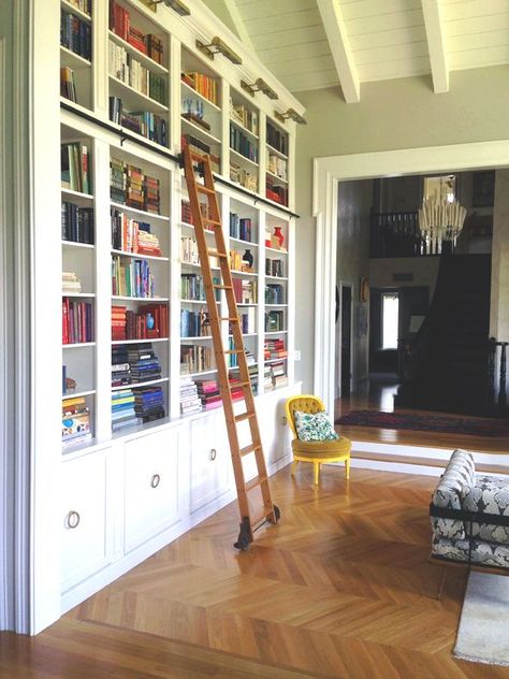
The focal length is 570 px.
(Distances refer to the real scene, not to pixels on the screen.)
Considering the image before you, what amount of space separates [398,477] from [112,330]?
3.54m

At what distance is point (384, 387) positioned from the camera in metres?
12.5

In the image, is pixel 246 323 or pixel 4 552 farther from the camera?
pixel 246 323

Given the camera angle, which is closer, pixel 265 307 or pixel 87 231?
pixel 87 231

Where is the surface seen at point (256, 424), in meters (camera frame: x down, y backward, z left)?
(0.68, -4.60, -0.01)

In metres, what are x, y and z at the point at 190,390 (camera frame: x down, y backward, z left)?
(0.41, -4.61, 0.51)

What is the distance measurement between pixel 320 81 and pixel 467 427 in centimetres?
490

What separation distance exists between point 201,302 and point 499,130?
3.65 metres

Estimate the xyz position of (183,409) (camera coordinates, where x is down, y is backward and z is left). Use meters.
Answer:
(0.55, -4.48, 0.56)

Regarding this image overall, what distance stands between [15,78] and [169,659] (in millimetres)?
2930

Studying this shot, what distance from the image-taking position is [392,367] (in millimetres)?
15391

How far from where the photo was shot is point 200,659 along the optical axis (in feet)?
9.04

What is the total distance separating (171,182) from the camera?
4281 millimetres

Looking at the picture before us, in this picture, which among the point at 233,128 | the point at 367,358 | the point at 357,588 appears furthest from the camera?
the point at 367,358

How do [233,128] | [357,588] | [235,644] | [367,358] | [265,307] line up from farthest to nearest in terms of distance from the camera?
[367,358], [265,307], [233,128], [357,588], [235,644]

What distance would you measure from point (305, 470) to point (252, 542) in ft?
6.78

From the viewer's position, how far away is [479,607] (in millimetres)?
3262

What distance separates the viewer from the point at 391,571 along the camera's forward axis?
373cm

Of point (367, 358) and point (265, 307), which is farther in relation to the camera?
point (367, 358)

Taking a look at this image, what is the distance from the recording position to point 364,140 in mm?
6375

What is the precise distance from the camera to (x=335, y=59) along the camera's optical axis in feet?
19.2

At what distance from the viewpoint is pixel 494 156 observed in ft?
19.3

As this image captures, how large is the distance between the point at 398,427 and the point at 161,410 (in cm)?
448
